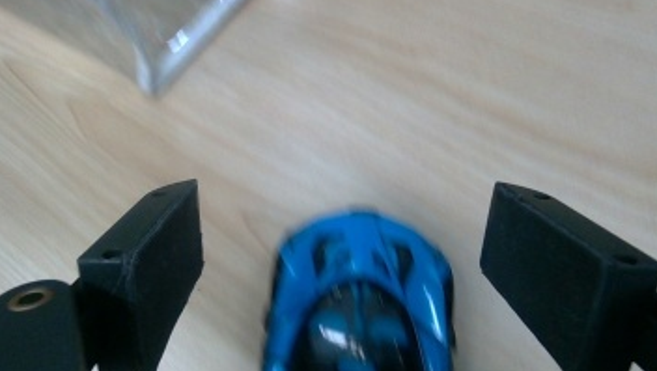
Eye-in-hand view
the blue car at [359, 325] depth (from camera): 6 inches
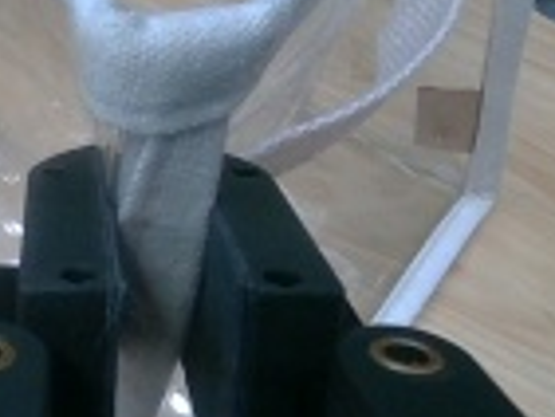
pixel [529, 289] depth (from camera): 13 inches
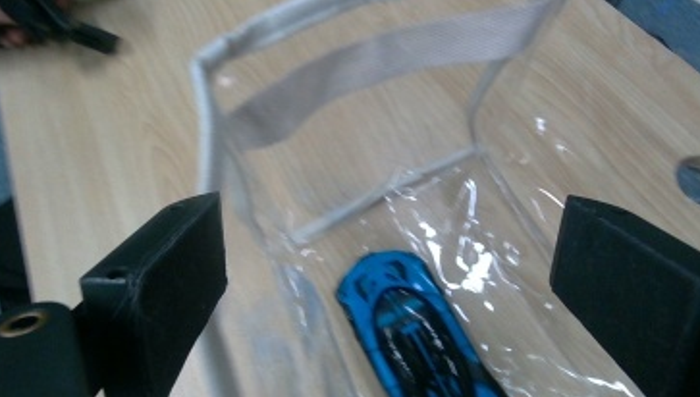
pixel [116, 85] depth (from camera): 17 inches
